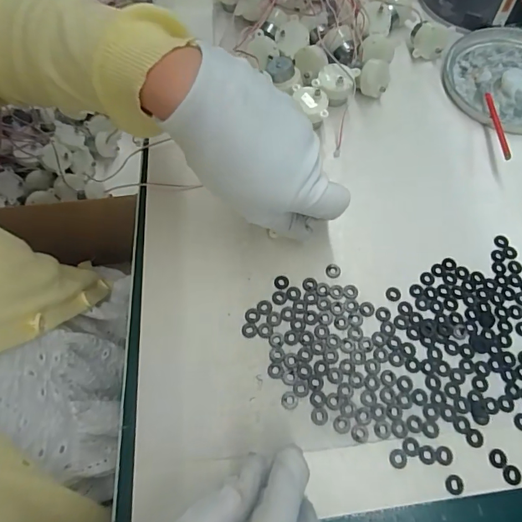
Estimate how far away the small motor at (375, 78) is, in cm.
39.3
